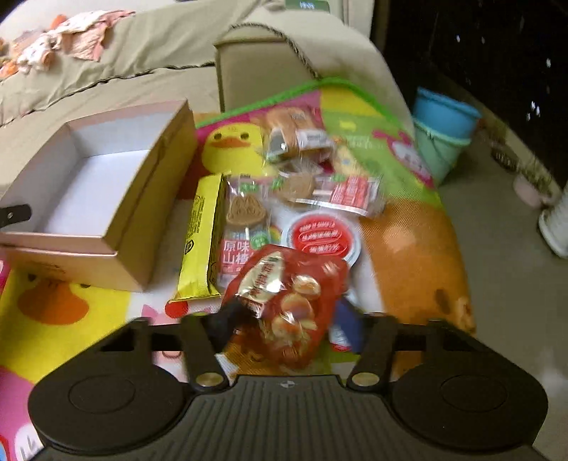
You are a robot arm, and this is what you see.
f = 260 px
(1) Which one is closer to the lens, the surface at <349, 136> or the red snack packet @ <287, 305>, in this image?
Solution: The red snack packet @ <287, 305>.
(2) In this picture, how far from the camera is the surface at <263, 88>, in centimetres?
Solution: 34.9 cm.
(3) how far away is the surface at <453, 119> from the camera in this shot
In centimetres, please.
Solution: 79.8 cm.
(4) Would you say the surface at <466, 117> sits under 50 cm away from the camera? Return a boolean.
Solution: False
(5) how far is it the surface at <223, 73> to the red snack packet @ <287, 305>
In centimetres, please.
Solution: 35.8 cm.
